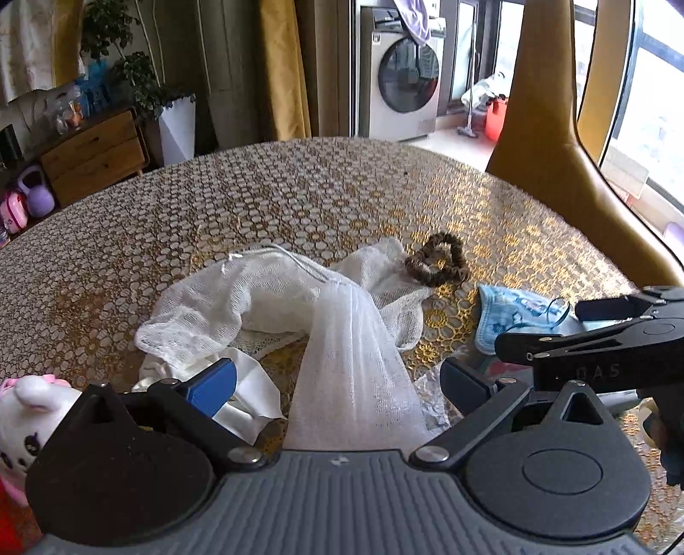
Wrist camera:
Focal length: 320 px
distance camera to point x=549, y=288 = 27.4 cm.
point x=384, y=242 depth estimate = 29.5 cm.
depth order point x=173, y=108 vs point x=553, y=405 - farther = Point x=173, y=108.
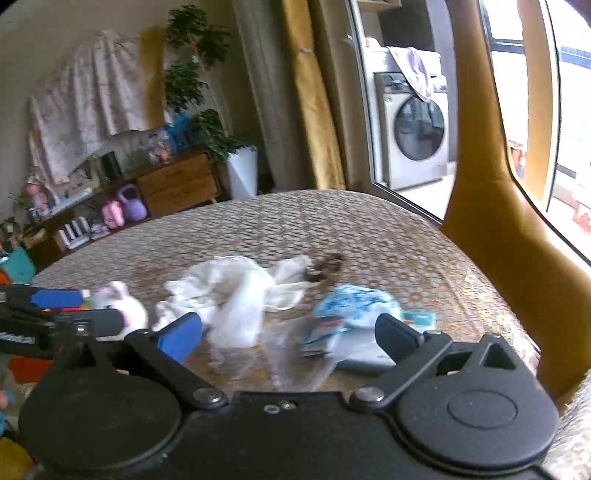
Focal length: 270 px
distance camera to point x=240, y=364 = 31.5 cm.
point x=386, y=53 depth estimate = 131.0 cm.
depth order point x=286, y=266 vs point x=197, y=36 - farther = Point x=197, y=36.
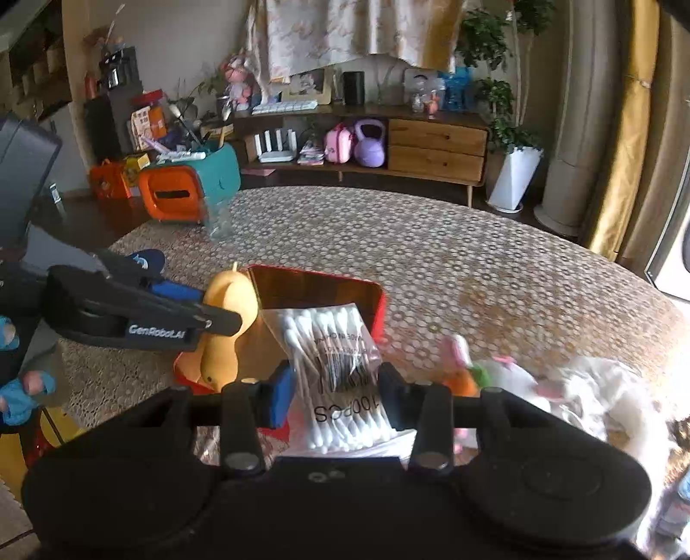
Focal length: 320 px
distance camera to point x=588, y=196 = 122.4 cm.
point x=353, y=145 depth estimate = 162.7 cm.
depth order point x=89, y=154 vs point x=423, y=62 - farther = Point x=89, y=154.
